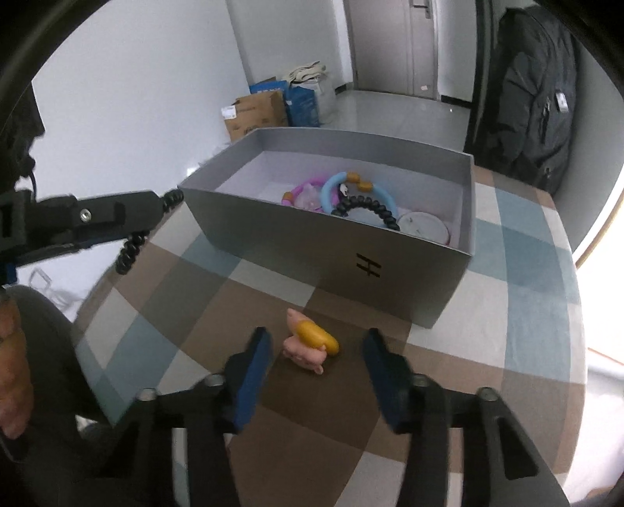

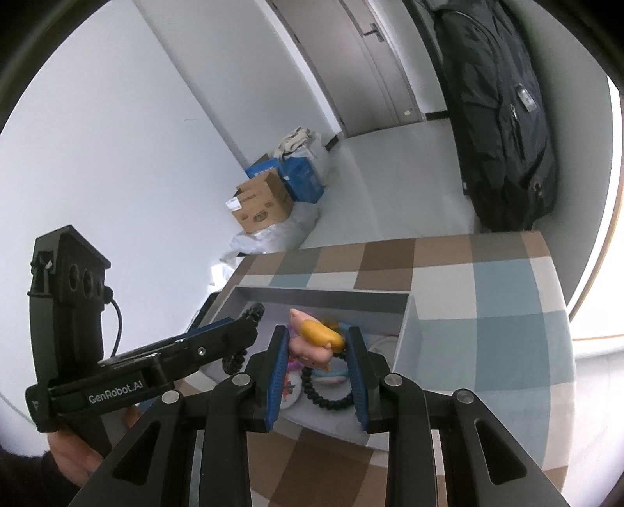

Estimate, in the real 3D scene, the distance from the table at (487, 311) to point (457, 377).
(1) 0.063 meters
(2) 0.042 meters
1

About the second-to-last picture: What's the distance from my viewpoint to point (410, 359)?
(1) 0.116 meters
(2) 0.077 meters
1

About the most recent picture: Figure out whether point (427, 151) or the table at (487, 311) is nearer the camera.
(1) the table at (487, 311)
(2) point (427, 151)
1

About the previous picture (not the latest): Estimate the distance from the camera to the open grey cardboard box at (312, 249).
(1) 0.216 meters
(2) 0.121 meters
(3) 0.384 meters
2

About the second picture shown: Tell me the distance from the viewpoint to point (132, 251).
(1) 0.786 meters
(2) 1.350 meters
1

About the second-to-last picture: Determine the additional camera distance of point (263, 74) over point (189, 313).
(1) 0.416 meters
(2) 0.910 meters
2

